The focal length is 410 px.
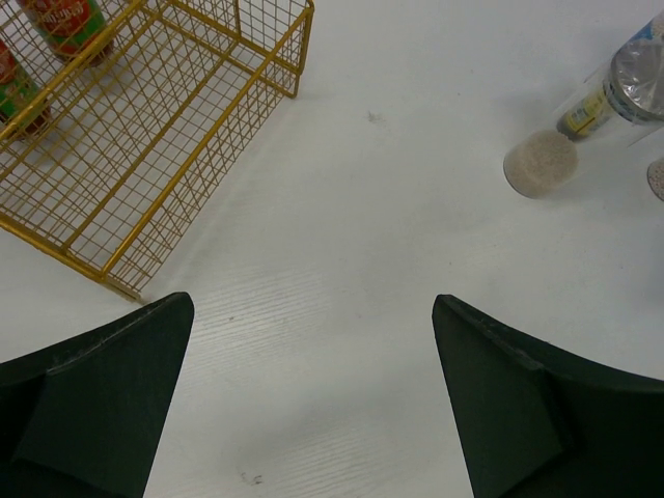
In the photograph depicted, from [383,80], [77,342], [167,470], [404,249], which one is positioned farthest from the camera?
[383,80]

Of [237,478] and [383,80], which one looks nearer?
[237,478]

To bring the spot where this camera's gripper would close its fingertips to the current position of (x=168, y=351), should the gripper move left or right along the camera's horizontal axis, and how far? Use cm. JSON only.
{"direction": "left", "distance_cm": 4.5}

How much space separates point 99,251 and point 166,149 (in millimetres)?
111

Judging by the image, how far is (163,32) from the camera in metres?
0.41

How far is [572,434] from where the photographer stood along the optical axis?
64 millimetres

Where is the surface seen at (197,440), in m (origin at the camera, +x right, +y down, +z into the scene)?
(-0.103, 0.146, 0.319)

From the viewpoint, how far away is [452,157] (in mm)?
427

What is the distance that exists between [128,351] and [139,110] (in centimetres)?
34.6

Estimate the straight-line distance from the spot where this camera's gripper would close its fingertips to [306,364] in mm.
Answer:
212

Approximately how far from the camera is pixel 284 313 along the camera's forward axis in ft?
1.17

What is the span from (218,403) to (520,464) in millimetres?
288

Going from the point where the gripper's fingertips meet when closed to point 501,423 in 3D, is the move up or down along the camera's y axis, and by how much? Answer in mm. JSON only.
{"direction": "down", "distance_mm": 21}

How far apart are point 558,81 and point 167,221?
0.47 metres

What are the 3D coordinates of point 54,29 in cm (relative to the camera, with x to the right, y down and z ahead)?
(-20.9, -17.3, 30.7)

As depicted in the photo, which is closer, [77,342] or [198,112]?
[77,342]

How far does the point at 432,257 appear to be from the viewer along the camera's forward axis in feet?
1.29

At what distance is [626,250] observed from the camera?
42.8cm

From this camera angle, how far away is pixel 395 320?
37.0cm

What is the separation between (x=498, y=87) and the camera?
18.23 inches

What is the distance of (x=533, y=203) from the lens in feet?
1.40

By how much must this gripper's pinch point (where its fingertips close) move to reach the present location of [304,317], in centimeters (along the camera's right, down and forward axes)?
(-1.5, 3.8, 20.8)

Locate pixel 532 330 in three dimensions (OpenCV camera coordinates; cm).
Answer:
(19.7, 7.2, 38.7)

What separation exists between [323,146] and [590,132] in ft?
0.77

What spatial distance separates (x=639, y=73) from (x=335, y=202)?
0.26m

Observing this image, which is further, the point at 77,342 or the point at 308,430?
the point at 308,430

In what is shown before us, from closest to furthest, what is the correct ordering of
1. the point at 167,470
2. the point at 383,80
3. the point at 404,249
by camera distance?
the point at 167,470 → the point at 404,249 → the point at 383,80
